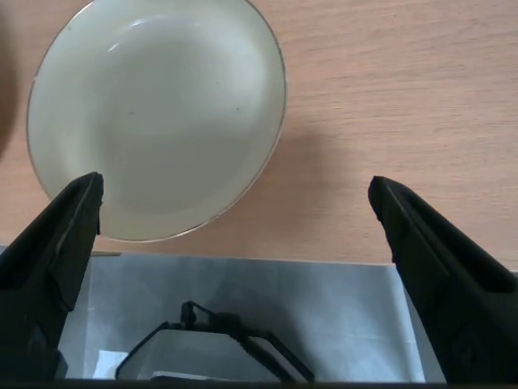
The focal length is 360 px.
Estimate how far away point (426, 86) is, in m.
0.19
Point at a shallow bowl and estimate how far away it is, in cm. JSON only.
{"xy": [155, 108], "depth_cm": 22.5}
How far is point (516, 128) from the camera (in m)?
0.18
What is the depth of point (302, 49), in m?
0.21
